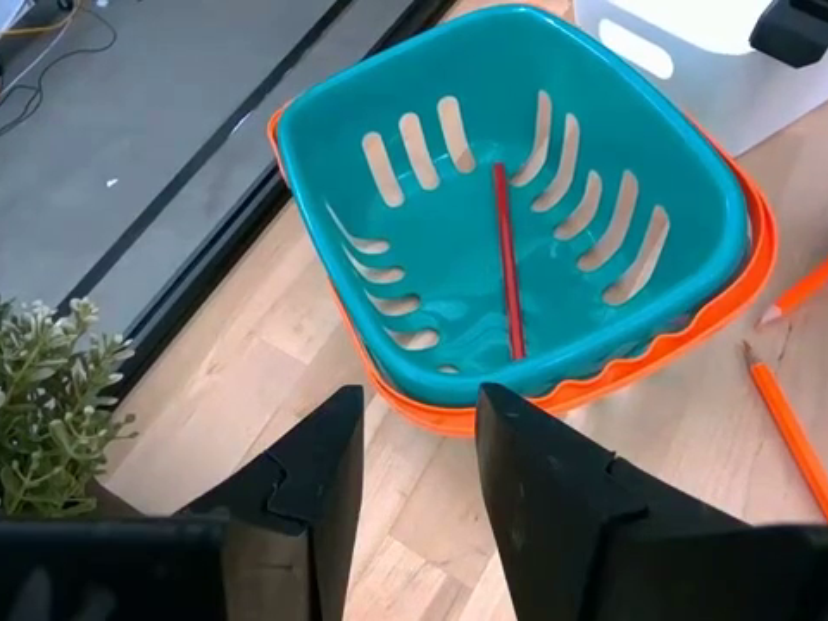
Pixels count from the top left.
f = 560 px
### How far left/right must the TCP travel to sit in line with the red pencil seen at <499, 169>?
7 centimeters to the right.

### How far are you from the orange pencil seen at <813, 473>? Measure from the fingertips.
22 centimeters.

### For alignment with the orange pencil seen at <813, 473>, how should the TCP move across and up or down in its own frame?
18 centimeters to the right and 9 centimeters down.

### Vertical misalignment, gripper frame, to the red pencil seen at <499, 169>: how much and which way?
2 centimeters up.

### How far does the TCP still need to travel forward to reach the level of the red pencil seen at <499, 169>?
28 centimeters.

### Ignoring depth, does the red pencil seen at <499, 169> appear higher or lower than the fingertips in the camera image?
Higher.

